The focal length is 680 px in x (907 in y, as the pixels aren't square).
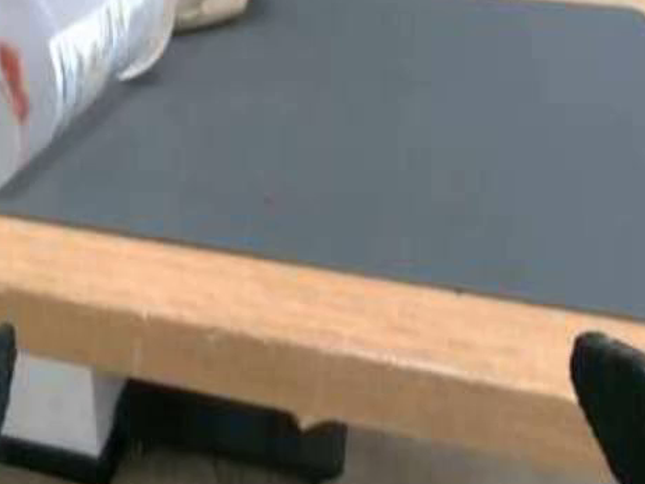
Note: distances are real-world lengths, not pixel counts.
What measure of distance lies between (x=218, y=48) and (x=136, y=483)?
0.88 meters

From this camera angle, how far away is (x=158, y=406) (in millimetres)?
1198

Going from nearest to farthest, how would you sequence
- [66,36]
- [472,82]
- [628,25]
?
[66,36] < [472,82] < [628,25]

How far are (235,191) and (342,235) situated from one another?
0.158 ft

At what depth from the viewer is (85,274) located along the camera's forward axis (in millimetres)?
219

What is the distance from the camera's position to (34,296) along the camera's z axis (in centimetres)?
20.7

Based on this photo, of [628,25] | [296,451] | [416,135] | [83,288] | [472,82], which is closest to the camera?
[83,288]

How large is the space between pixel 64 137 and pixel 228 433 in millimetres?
922

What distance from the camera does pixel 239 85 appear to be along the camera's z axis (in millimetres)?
366

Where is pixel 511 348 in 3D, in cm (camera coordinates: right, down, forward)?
(5.4, 2.4, 20.5)

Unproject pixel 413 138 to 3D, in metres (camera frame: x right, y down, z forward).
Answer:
(0.041, -0.035, 0.324)

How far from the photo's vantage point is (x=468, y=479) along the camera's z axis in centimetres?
127.2

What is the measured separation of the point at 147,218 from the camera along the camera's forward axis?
248 millimetres

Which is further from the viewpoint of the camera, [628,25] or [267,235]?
[628,25]

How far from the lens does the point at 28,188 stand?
259 millimetres

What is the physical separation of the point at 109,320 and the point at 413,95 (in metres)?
0.21

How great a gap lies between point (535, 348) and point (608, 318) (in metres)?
0.03

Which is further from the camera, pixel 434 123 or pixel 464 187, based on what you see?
pixel 434 123

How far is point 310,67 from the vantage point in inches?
15.71

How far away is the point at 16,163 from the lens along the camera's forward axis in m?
0.24

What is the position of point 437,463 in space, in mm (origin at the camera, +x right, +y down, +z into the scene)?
(212, 315, 1287)

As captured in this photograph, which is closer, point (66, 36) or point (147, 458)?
point (66, 36)

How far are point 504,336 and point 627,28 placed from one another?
0.36 meters
